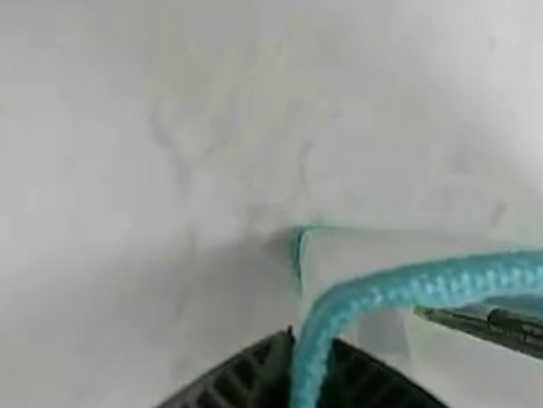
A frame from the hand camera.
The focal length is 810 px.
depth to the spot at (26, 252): 29.3cm
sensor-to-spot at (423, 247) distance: 30.1cm
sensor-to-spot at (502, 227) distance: 30.9cm
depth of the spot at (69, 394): 29.1cm
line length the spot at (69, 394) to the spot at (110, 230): 5.8cm
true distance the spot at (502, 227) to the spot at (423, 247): 3.4cm
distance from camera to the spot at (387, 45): 31.0cm
